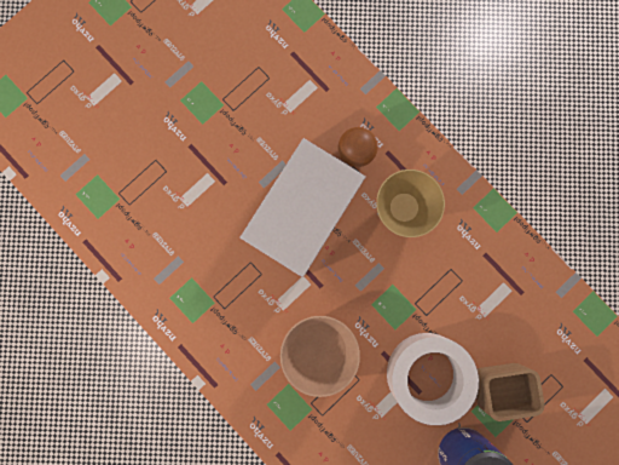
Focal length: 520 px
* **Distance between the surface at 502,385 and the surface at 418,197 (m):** 0.292
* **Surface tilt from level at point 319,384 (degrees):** 72
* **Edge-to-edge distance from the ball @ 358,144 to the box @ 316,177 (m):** 0.006
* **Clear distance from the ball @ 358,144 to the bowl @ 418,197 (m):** 0.037
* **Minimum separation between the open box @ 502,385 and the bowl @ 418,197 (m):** 0.207
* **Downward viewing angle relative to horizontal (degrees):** 86
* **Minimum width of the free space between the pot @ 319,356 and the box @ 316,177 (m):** 0.054
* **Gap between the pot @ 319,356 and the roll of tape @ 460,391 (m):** 0.047
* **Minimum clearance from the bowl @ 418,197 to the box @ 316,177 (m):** 0.025
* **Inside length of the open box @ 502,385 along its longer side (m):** 0.065
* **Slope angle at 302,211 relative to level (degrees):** 0
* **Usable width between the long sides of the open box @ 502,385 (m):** 0.052
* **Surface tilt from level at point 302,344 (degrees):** 0
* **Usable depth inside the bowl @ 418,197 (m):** 0.046
